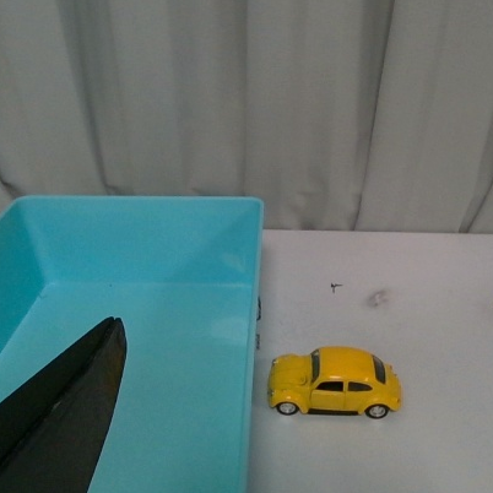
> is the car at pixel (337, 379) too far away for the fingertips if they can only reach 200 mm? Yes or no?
Yes
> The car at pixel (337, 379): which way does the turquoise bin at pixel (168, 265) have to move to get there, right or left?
Right
